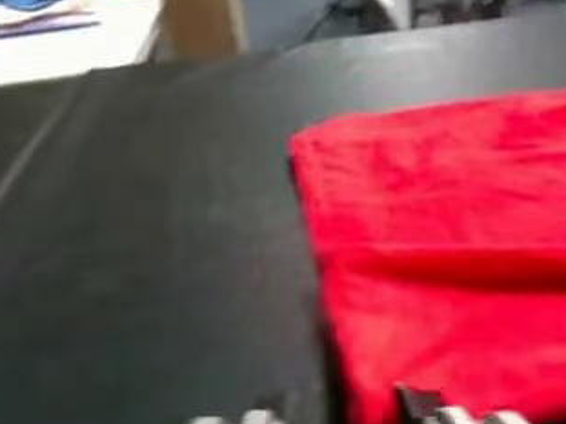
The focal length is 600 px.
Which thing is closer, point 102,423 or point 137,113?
point 102,423

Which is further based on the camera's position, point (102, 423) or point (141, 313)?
point (141, 313)

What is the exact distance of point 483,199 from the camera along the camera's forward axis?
358 mm

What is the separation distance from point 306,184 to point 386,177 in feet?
0.178

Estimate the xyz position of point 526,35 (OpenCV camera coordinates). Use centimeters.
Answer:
(26.0, -18.7, 63.5)

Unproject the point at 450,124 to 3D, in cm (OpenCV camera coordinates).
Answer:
(12.6, -6.5, 44.8)

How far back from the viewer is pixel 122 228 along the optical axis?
40.8 centimetres

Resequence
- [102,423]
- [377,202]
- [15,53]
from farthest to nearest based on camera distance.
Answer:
1. [15,53]
2. [377,202]
3. [102,423]

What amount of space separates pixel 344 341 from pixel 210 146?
27.3 cm

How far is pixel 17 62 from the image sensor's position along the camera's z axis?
80.6 centimetres

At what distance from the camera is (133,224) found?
1.348 ft

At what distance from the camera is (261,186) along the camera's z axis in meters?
0.433

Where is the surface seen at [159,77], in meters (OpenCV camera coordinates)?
(-0.131, -0.142, 0.663)

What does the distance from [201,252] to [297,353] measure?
0.113 m

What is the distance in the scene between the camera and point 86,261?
37.8 cm

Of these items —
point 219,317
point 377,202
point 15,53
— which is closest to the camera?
point 219,317

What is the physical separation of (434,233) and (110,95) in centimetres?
41.6

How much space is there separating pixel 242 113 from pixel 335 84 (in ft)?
0.323

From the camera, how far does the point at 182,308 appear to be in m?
0.326

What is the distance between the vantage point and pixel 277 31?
3.676 m

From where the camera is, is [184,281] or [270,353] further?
[184,281]

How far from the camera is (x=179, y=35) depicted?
1.265 meters

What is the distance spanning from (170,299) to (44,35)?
700 mm
